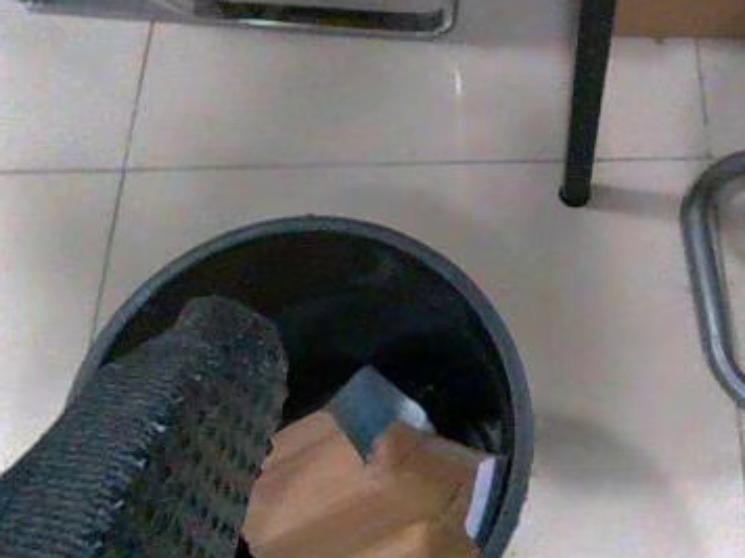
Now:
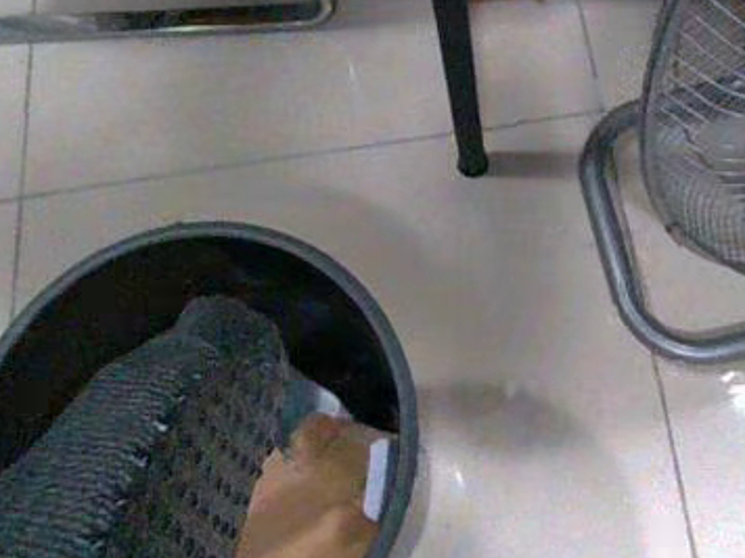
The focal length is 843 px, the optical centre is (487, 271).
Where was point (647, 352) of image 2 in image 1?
[732, 404]
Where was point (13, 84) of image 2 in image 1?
[130, 60]
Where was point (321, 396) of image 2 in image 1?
[405, 404]
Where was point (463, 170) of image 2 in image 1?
[564, 198]
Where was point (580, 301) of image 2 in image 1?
[668, 345]
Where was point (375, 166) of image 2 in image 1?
[476, 183]
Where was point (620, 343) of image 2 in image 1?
[705, 392]
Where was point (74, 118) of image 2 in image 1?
[184, 98]
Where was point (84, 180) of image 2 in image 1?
[187, 161]
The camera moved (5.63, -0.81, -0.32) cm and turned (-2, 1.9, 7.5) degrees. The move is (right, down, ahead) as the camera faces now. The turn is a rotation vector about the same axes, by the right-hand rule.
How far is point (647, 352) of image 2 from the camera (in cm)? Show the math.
Match in image 1: (732, 404)
Lens distortion: small
Without the rotation = (732, 404) rotated by (2, -1.9, -7.5) degrees = (714, 342)
Shift in x = 714 - 647 = 67 px
Pixels from centre = 714 - 487 = 227 px
Depth = (focal length * move right - pixels from centre * move ahead) / shift = (843 * 5.63 - 227 * (-0.32)) / 67 = (4746.09 - (-72.64)) / 67 = 4818.73 / 67 = 71.9 cm
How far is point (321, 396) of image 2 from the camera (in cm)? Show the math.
Match in image 1: (405, 404)
Lens distortion: small
Without the rotation = (405, 404) rotated by (2, -1.9, -7.5) degrees = (393, 386)
Shift in x = 393 - 321 = 72 px
Pixels from centre = 393 - 487 = -94 px
Depth = (focal length * move right - pixels from centre * move ahead) / shift = (843 * 5.63 - (-94) * (-0.32)) / 72 = (4746.09 - 30.08) / 72 = 4716.01 / 72 = 65.5 cm
